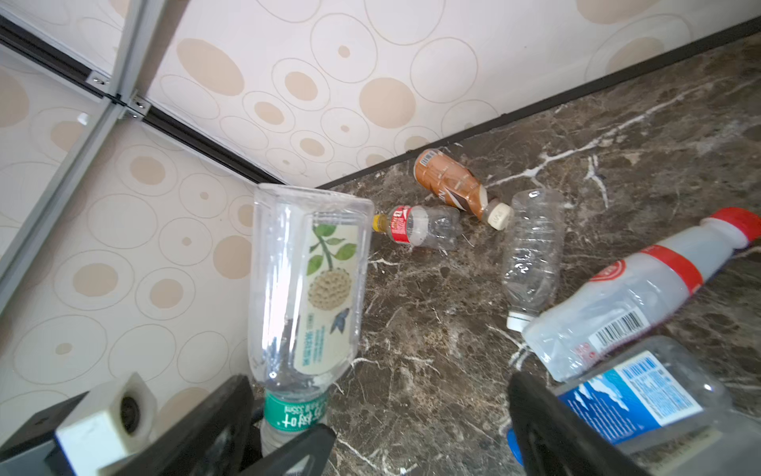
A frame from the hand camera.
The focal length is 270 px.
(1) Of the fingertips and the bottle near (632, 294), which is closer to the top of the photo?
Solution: the bottle near (632, 294)
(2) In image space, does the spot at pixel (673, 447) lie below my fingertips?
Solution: yes
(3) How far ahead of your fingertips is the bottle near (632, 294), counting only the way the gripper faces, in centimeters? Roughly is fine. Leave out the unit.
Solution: 12
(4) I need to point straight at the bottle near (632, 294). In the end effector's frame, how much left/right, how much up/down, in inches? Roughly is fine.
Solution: 9 to the right; 2 down
